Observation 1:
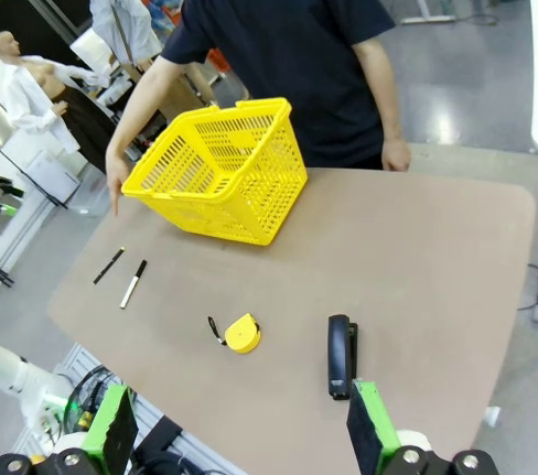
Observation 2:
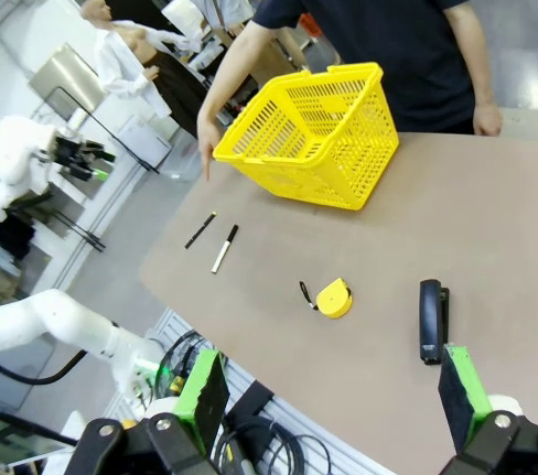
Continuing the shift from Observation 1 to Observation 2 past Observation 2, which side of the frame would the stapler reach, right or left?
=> Right
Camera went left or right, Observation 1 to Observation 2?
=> Left
